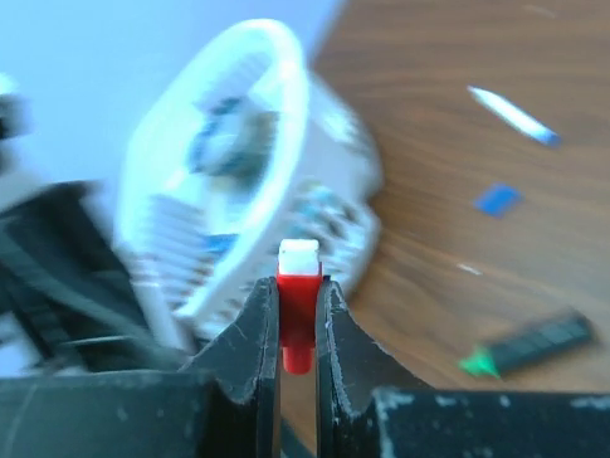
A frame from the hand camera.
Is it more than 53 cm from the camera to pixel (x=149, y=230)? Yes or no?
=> Yes.
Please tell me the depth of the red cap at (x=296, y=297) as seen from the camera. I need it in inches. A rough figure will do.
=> 5 in.
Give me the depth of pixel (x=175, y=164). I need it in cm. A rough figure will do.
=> 75 cm.
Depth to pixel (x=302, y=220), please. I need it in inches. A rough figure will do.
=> 17 in.
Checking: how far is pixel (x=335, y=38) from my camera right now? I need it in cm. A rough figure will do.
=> 78 cm.
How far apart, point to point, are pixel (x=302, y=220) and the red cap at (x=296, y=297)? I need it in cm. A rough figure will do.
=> 31 cm.
